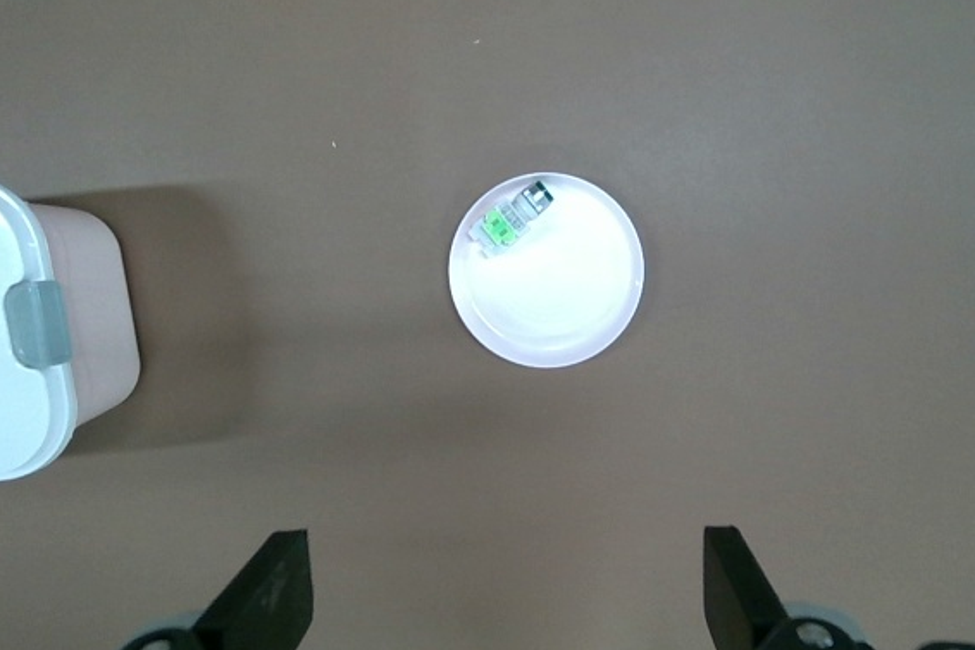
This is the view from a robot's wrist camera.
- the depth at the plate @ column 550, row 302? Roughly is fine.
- about 0.65 m
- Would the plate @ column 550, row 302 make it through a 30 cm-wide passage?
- yes
